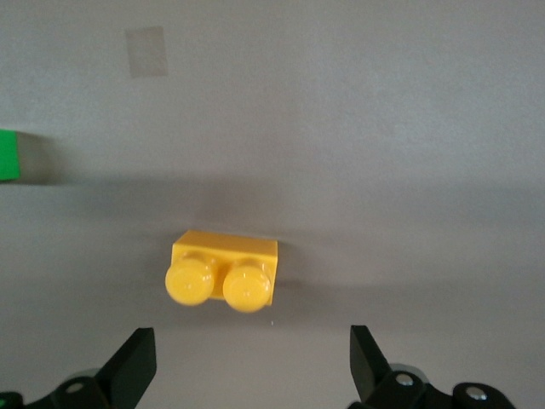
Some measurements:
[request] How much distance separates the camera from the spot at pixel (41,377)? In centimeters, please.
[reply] 24.0 cm
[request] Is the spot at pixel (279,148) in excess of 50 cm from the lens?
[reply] no
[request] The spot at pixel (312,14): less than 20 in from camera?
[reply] yes
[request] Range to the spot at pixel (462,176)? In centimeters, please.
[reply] 22.7 cm
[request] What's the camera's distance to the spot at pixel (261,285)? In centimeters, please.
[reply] 18.2 cm
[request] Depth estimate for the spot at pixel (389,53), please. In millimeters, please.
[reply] 212 mm
